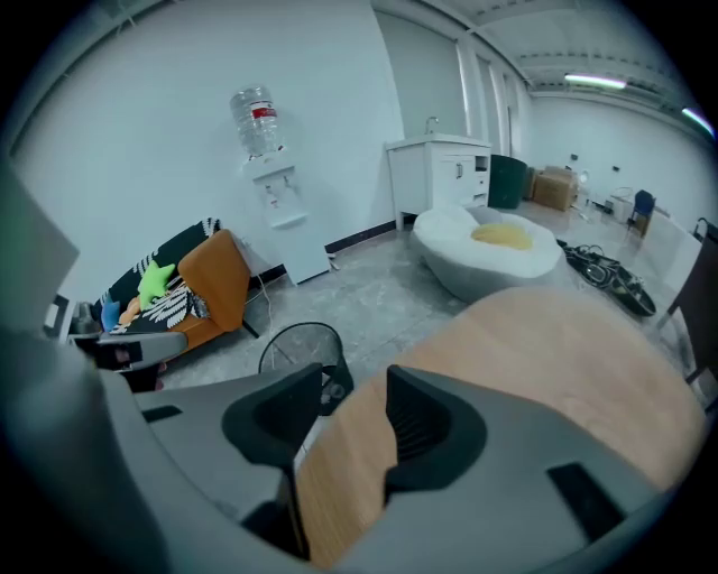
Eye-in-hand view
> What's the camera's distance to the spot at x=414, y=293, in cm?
87.0cm
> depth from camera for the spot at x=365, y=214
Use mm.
1435mm
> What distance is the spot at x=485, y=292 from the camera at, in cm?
60.6cm
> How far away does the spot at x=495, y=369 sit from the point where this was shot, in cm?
12.4cm
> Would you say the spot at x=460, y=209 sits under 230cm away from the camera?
Yes
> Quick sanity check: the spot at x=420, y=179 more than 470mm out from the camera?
Yes
